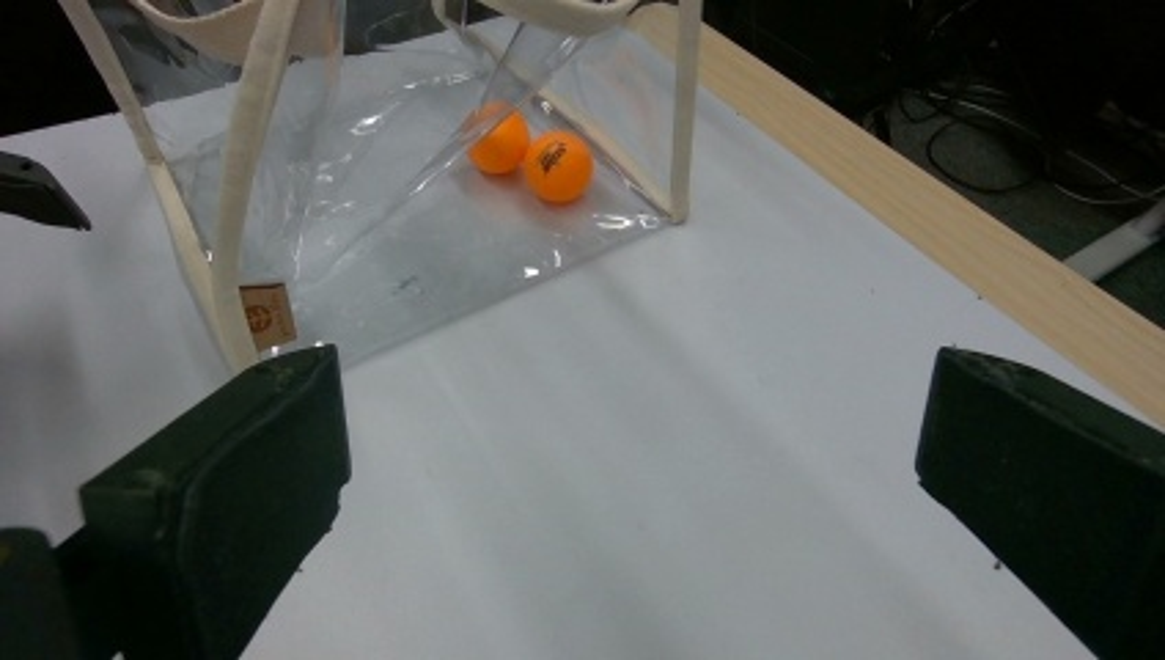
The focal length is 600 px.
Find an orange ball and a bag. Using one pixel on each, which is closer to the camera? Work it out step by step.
Orange ball: at (559, 160), depth ≈ 32.9 cm
Bag: at (314, 108), depth ≈ 39.0 cm
Compare the depths: 32.9 < 39.0
Answer: orange ball
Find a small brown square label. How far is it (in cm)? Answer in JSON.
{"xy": [265, 295], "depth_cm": 24.7}
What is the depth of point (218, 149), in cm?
37.3
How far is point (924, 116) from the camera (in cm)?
155.7
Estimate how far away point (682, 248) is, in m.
0.340
